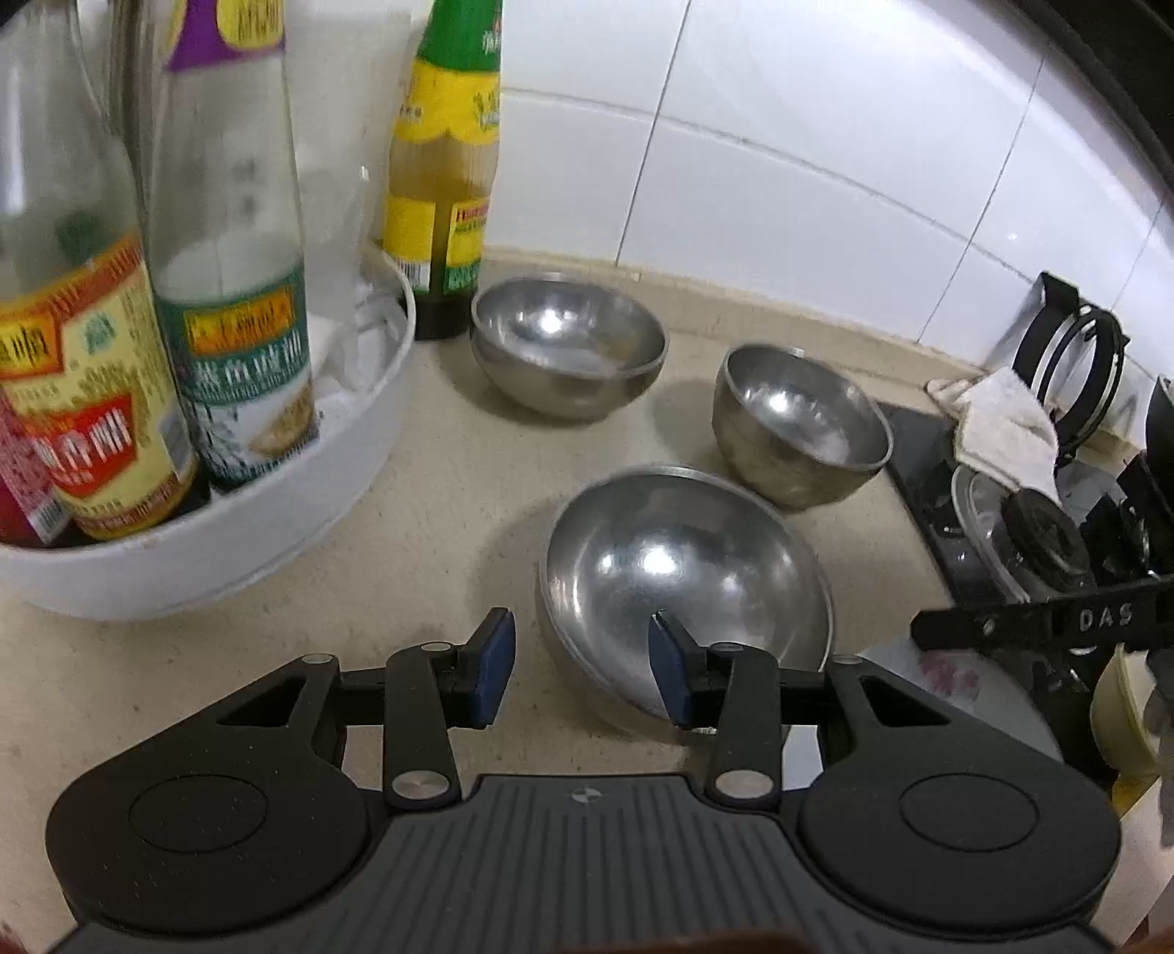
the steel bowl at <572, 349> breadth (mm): 103
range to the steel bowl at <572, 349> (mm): 326
